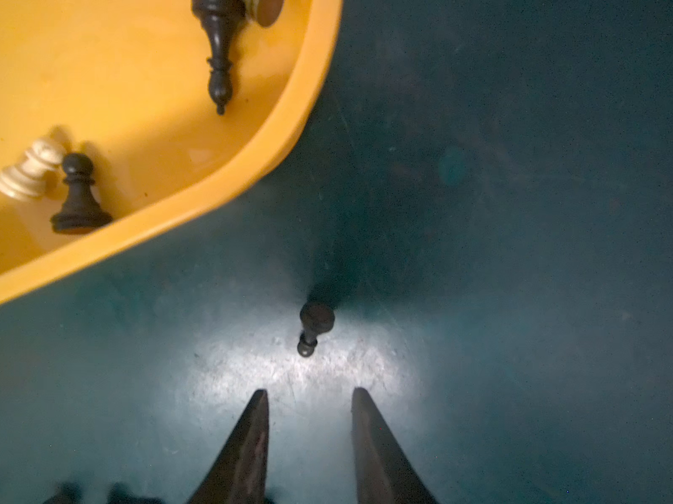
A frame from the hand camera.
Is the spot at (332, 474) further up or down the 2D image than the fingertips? down
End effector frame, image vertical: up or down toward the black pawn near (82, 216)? up
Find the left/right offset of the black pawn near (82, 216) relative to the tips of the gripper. left 9.3 cm
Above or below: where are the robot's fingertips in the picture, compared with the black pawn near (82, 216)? below
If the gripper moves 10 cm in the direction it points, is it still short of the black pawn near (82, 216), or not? no
